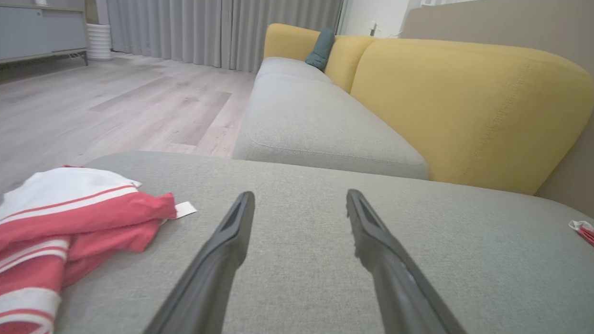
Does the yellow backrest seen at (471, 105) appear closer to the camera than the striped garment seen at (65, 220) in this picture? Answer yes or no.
no
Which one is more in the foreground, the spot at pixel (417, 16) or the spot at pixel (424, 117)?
the spot at pixel (424, 117)
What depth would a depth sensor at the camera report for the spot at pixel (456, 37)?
1.14 m
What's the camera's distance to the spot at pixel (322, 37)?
2.28 m
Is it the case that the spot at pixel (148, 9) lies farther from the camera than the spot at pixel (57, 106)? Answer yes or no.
yes
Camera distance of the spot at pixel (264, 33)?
3.33 m
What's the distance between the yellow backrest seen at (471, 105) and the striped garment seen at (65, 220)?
0.82 m
